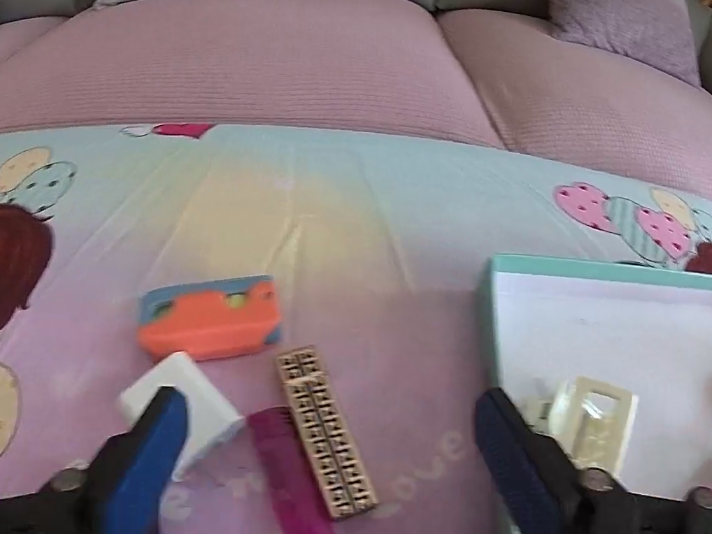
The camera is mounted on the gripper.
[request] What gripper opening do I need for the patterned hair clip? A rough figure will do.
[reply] around 2 cm
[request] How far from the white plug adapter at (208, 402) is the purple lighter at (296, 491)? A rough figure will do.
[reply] around 5 cm
